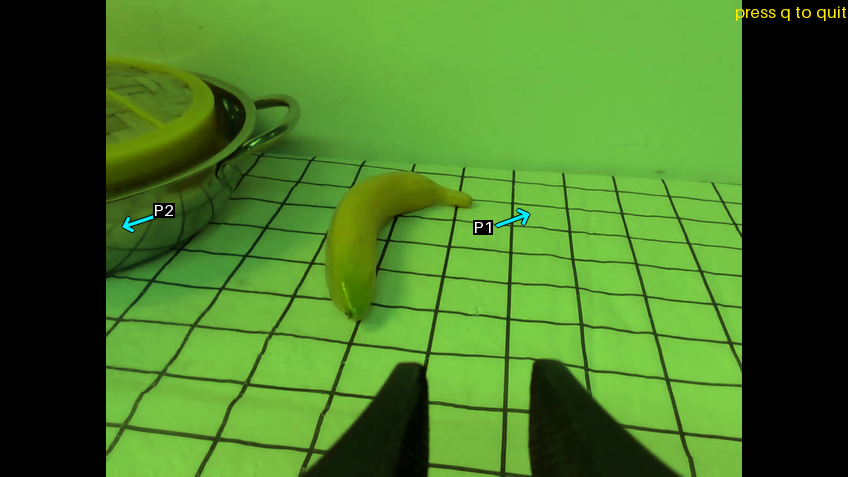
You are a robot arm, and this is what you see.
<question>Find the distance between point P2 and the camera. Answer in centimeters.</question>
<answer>around 39.5 centimetres</answer>
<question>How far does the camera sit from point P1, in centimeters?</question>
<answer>around 50.6 centimetres</answer>
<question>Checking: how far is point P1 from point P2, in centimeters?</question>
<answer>around 29.9 centimetres</answer>
